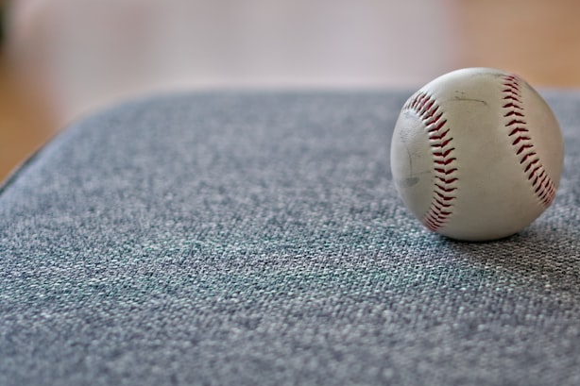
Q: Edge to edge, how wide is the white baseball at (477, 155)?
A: roughly 73 millimeters
